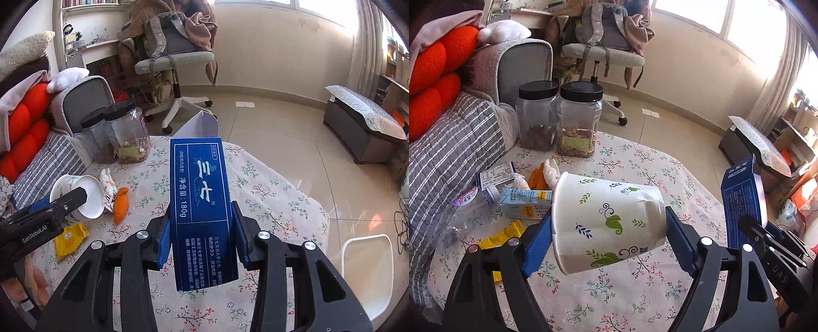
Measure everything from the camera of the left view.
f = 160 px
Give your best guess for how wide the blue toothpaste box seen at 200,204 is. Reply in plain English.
4.1 cm

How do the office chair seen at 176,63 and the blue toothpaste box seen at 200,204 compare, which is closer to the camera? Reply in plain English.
The blue toothpaste box is nearer.

